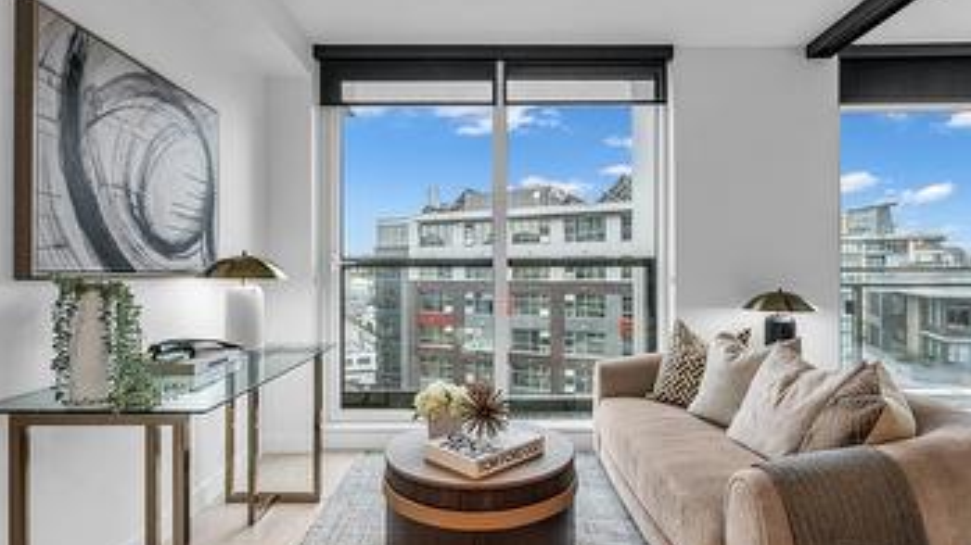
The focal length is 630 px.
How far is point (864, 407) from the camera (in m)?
2.02
